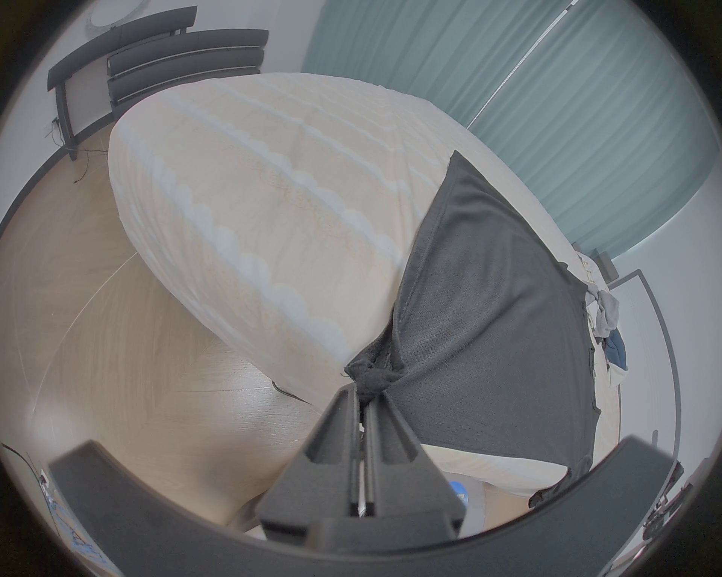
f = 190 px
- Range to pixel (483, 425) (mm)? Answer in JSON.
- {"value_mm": 121}
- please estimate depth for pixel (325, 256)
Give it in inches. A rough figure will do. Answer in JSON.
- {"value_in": 5}
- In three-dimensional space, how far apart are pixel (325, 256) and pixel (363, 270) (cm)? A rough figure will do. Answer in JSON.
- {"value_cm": 3}
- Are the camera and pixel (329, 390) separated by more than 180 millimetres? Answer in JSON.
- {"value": false}
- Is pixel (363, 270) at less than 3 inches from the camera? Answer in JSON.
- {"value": false}
